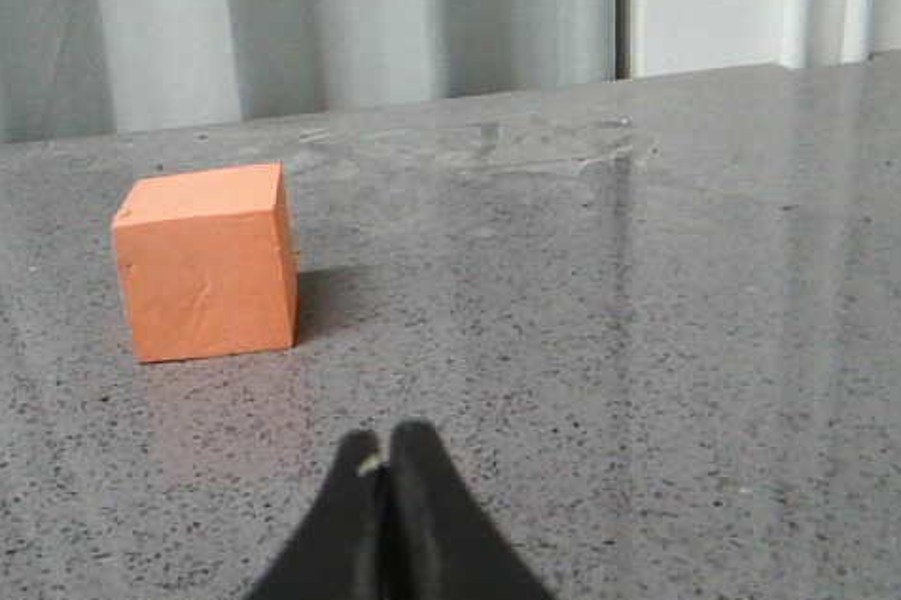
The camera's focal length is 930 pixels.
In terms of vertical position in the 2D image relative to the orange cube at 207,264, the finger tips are further down.
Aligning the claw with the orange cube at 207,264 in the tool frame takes 7.2 cm to the left and 6.1 cm down.
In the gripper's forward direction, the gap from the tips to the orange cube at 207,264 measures 23.0 cm.
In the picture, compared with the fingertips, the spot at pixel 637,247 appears higher.
